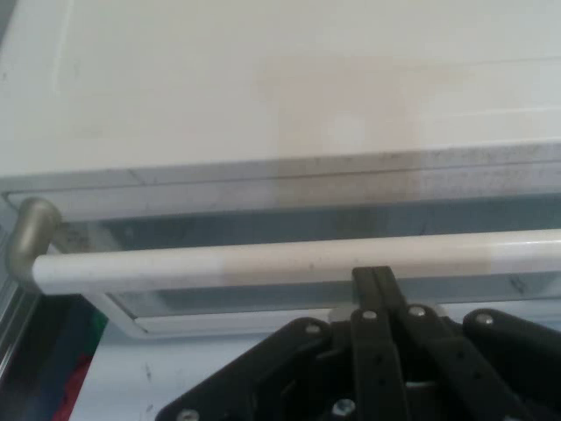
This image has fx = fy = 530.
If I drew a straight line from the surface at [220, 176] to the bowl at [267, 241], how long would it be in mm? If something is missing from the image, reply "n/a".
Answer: n/a
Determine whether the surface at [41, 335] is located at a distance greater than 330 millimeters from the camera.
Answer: yes
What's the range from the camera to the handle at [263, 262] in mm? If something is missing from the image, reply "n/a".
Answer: 254
